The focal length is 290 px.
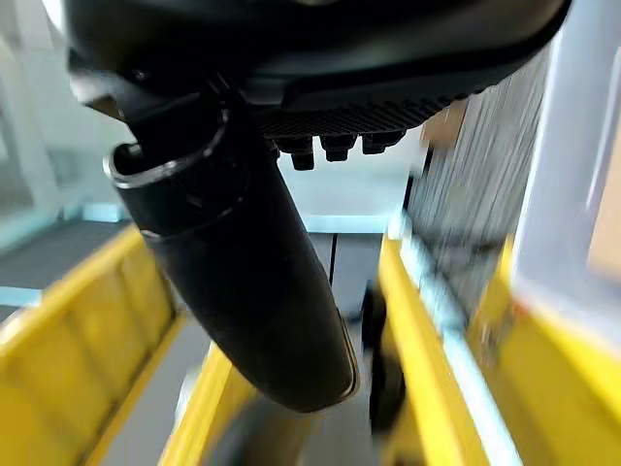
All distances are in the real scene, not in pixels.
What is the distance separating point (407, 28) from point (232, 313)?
71mm

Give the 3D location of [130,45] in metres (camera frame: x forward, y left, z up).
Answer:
(0.045, 0.027, 0.030)

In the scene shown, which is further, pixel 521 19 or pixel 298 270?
pixel 298 270

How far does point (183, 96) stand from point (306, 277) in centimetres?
5.2

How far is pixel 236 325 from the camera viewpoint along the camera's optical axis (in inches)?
3.23

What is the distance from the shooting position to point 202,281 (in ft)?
0.23

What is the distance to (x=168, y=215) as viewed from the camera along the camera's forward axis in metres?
0.06

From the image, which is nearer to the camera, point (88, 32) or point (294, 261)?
point (88, 32)

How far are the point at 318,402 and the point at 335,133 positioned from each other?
101 millimetres

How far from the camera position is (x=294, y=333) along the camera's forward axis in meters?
0.09

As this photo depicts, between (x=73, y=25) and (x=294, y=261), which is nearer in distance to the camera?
(x=73, y=25)

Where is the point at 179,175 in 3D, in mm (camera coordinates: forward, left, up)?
(57, 25, 13)

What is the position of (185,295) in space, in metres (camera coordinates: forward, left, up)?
(0.076, 0.032, -0.014)

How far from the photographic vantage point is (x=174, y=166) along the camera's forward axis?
2.22 inches

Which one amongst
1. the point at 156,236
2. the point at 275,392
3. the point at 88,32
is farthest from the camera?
the point at 275,392

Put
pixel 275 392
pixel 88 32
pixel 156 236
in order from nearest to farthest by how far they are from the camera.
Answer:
pixel 88 32
pixel 156 236
pixel 275 392

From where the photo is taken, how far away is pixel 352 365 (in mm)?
132

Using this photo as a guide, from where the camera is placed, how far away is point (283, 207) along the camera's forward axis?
0.242ft

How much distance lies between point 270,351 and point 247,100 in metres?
0.07

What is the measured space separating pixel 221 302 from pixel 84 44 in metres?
0.06

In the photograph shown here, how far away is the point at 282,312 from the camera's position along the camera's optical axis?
83mm

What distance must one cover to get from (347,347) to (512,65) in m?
0.11

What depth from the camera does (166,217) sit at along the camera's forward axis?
0.204 feet
